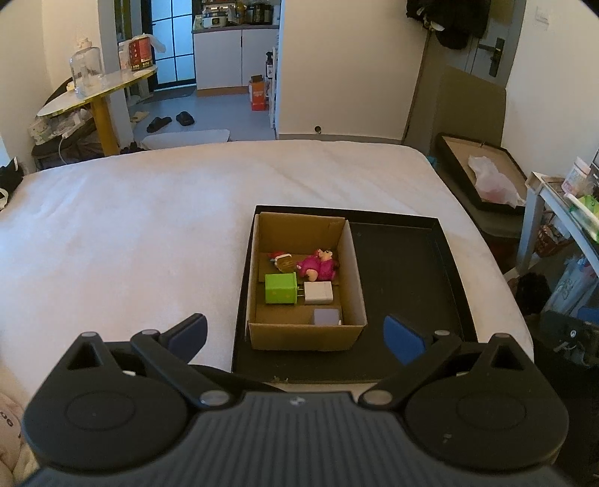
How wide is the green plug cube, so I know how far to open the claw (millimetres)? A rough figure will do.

48 mm

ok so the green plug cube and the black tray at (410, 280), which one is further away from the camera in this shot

the black tray

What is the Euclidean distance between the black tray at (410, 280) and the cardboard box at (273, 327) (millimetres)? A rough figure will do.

309 mm

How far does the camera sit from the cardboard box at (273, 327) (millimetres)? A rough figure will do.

325 mm

